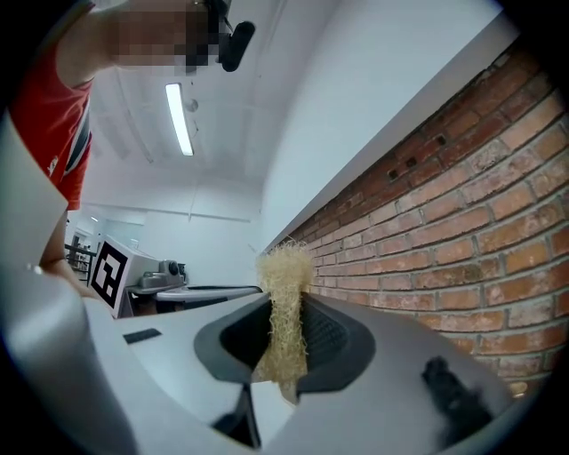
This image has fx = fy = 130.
how far away is the point at <193, 244> from the camera in this shot
Report lengths in meters. Format: JSON -> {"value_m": 2.16}
how far away is the point at <292, 201> from the camera in this shot
Report lengths in meters. Format: JSON -> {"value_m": 0.96}
how far away is the point at <292, 105> from the camera in this shot
Report lengths in meters. Format: JSON -> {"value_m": 1.29}
how far away is the point at <244, 238> from the camera in this shot
Report lengths in meters. Format: JSON -> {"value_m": 2.52}
